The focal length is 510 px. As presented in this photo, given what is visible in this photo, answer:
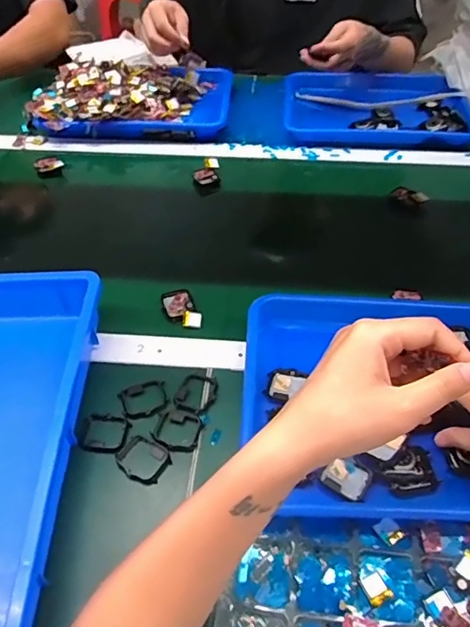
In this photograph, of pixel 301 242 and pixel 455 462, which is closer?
pixel 455 462

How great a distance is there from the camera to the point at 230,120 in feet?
2.879

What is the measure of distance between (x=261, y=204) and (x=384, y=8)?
1.548ft

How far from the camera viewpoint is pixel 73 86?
0.899 meters

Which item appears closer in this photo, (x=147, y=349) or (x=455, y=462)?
(x=455, y=462)

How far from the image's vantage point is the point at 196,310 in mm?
602

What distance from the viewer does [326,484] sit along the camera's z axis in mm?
438

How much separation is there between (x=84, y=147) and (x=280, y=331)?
526 mm

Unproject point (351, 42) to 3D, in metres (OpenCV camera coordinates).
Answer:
(0.180, -0.417, 0.804)

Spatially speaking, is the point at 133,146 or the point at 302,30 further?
the point at 302,30

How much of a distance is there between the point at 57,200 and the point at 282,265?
2.114 feet

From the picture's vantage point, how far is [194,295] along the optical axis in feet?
2.035

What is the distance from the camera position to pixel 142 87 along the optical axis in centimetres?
89.5

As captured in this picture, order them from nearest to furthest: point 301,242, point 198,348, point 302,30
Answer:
point 198,348 → point 302,30 → point 301,242

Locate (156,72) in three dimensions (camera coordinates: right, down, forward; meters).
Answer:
(-0.137, -0.420, 0.921)

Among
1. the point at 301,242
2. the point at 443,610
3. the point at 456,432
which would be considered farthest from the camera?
the point at 301,242

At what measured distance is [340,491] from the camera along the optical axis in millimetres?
433

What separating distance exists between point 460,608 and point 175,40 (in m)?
0.853

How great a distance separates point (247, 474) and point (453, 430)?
0.236 meters

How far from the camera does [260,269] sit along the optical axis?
4.512ft

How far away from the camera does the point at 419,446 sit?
0.452 metres

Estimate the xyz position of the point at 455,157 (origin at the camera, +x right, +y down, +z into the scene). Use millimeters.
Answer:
(336, -237, 782)

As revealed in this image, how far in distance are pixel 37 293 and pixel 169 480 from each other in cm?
25.6
